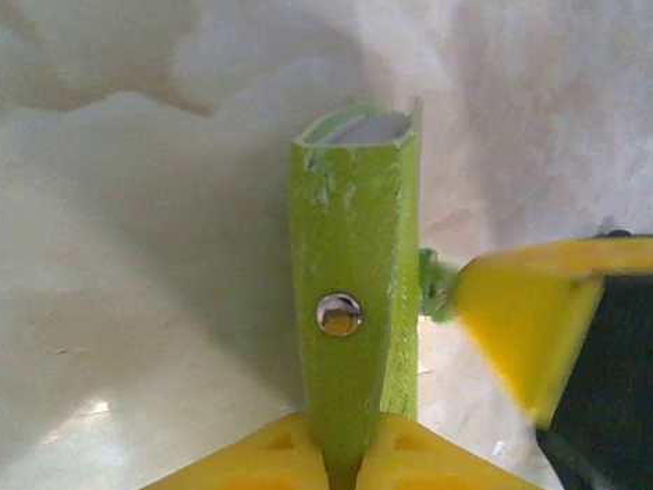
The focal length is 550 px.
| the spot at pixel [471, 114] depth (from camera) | 0.165m. |
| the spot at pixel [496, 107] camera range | 0.174m. |
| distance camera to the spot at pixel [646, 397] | 0.102m. |
